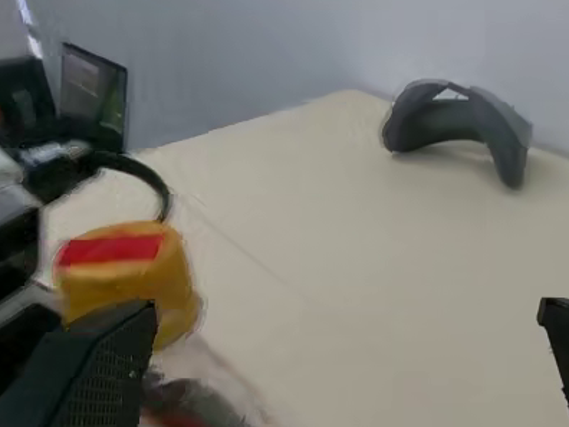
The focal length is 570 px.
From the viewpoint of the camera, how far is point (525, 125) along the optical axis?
550 millimetres

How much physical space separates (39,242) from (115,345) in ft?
0.31

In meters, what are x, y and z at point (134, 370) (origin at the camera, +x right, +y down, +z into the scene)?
(-0.024, 0.025, 0.087)

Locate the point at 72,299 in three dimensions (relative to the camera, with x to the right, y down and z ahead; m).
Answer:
(-0.043, 0.018, 0.115)

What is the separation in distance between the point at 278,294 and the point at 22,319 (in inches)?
11.60

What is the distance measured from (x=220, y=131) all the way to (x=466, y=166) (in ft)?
1.08

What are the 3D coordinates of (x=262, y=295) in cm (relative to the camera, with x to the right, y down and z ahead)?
(-1.8, 6.6, 44.8)

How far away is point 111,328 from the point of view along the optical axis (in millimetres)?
81

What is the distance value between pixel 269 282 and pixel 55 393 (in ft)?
1.32

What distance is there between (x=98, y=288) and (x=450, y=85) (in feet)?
1.78

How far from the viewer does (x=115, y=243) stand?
124 mm

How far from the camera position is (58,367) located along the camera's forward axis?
0.07m

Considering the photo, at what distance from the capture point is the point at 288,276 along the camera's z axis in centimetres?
46.8

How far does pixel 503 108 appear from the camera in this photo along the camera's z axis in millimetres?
551

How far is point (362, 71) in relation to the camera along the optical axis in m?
0.84

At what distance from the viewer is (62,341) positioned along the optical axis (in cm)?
7.7

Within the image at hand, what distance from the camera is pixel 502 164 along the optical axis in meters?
0.55
